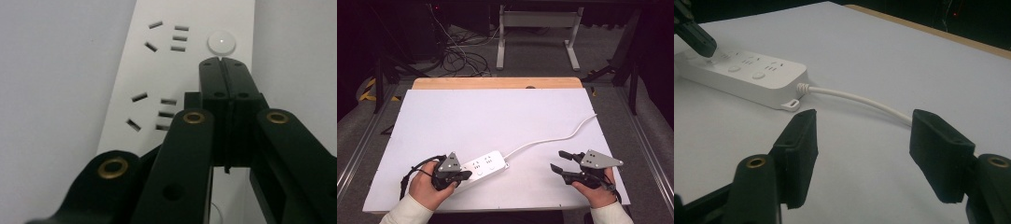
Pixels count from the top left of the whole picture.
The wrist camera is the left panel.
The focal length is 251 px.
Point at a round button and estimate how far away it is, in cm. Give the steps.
Pixel: (221, 43)
Endpoints: (207, 43), (236, 43)
Apparent span = 236 - 207 = 29 px
True span ~ 1.6 cm
Depth = focal length * true span / apparent span = 251 * 1.6 / 29 = 13.8 cm
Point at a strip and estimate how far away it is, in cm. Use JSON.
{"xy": [189, 4], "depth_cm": 14.4}
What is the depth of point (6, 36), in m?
0.17
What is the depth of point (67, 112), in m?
0.15
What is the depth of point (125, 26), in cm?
17.4
